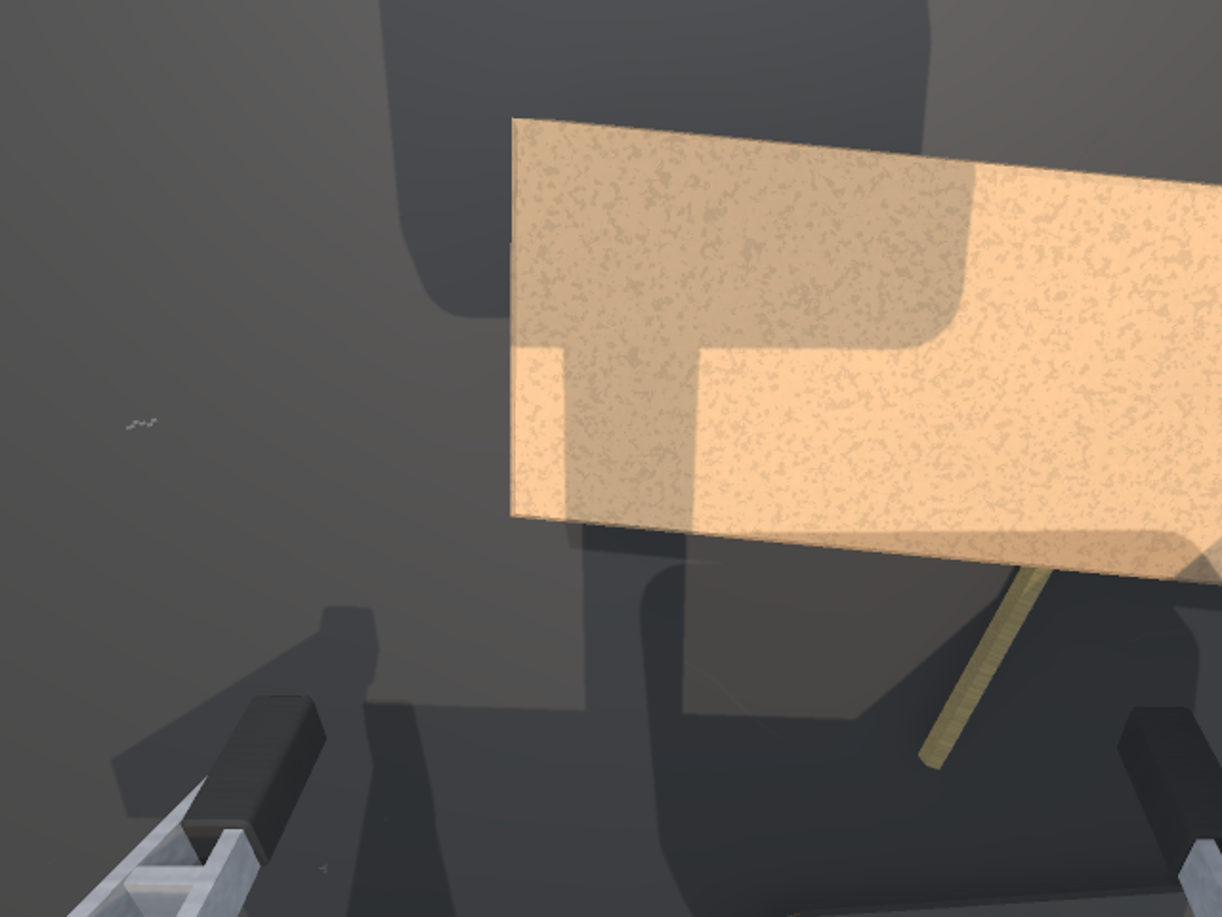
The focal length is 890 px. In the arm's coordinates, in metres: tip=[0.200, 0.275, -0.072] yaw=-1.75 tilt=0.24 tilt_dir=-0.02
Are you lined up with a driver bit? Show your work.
Driver bit: at (984, 663)
Where the gripper would land: (730, 632)
Error right in the picture ≈ 0.037 m
Error up in the picture ≈ -0.001 m
Picture right, in the arm's axes = (cos(yaw), sin(yaw)) = (cos(-1.75), sin(-1.75)) = (-0.178, -0.984)
Picture up, in the arm's axes = (-sin(yaw), cos(yaw)) = (0.984, -0.178)
Move = error right * picture right + error up * picture up = 0.037 * (-0.178, -0.984) + (-0.001) * (0.984, -0.178) = (-0.008, -0.036) m
New position = tip + move = (0.200, 0.275) + (-0.008, -0.036) = (0.192, 0.239) m
Distance to move = sqrt((-0.008)^2 + (-0.036)^2) = 0.037 m
Lined up (within 0.02 m)? 0.037 >= 0.02, so no
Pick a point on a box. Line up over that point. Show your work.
Box: at (993, 358)
Where the gripper would land: (730, 632)
Error right in the picture ≈ 0.028 m
Error up in the picture ≈ 0.049 m
Picture right, in the arm's axes = (cos(yaw), sin(yaw)) = (cos(-1.75), sin(-1.75)) = (-0.178, -0.984)
Picture up, in the arm's axes = (-sin(yaw), cos(yaw)) = (0.984, -0.178)
Move = error right * picture right + error up * picture up = 0.028 * (-0.178, -0.984) + 0.049 * (0.984, -0.178) = (0.043, -0.036) m
New position = tip + move = (0.200, 0.275) + (0.043, -0.036) = (0.243, 0.239) m
Distance to move = sqrt(0.043^2 + (-0.036)^2) = 0.056 m
Lined up before moving (within 0.02 m)? 0.056 >= 0.02, so no
